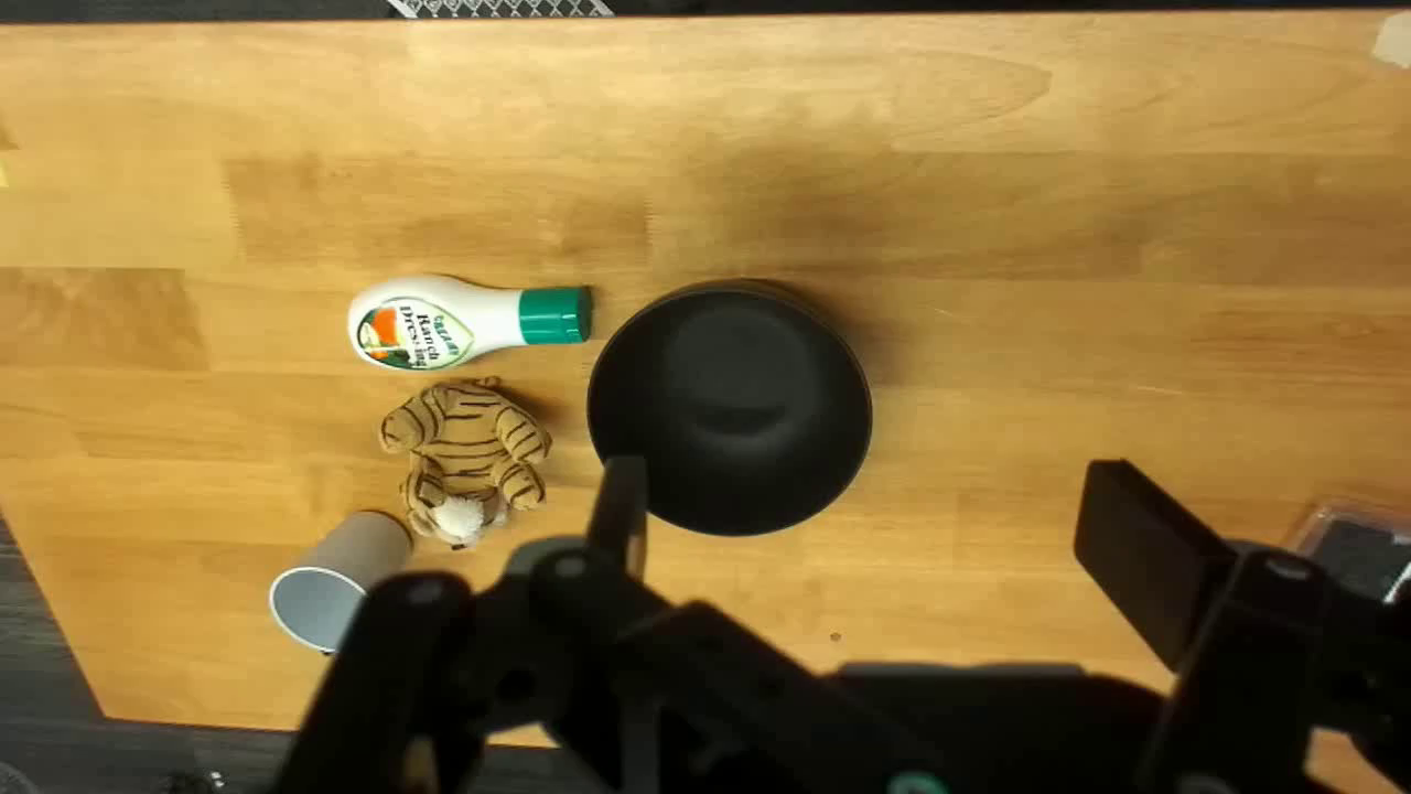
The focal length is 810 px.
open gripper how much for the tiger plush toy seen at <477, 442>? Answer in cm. About 9.2 cm, judging by the image.
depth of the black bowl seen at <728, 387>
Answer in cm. 53.7 cm or so.
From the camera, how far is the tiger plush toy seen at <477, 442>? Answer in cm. Close to 52.5 cm.
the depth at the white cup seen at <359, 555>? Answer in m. I'd say 0.575 m.
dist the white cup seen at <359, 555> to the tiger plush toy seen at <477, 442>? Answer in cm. I'd say 13.7 cm.
